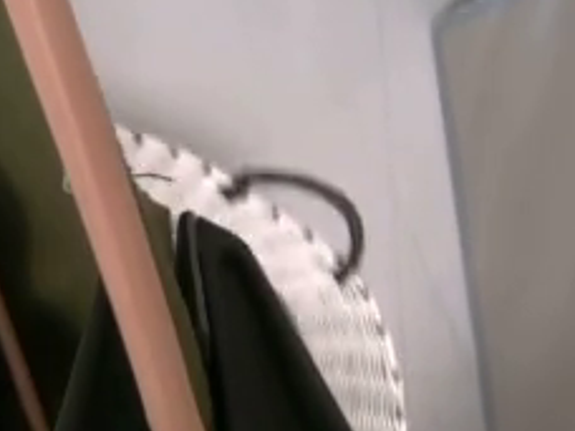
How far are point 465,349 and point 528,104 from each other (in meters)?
0.40

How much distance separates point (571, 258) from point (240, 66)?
565 mm

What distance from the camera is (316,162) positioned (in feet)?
4.41

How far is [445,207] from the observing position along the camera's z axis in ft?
4.74

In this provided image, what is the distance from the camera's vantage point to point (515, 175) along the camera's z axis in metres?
1.38

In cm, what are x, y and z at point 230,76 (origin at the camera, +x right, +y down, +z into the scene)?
(-9.3, -21.6, 130.2)

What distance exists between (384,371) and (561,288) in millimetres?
588

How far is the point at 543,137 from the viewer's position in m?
1.35

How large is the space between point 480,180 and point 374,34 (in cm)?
29.7

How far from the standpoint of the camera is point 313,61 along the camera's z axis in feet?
4.52

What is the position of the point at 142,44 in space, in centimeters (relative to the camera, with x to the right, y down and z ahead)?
(-22.1, -26.1, 124.4)

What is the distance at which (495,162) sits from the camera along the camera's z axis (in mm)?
1410

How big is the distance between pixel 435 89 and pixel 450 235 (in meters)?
0.25

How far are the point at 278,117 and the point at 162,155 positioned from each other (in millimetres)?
599

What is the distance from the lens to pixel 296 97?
1.35m

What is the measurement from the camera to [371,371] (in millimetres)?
822

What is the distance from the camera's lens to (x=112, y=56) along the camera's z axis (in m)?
1.21

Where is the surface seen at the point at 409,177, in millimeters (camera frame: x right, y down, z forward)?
(191, -60, 1421)
